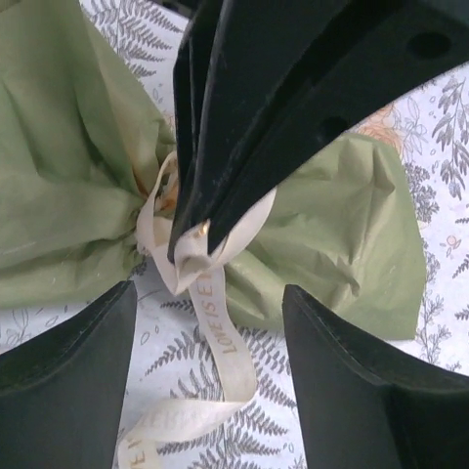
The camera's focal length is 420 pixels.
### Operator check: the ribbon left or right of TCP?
Should be left.

